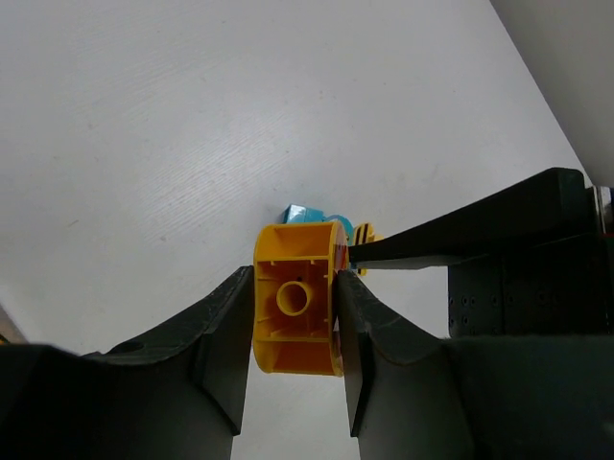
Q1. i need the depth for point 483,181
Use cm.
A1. About 57.1 cm

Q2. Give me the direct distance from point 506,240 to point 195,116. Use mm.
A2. About 362 mm

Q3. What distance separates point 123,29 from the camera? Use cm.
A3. About 39.1 cm

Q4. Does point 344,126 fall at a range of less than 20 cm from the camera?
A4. No

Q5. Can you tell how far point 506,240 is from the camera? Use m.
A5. About 0.140 m

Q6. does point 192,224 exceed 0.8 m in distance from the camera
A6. No

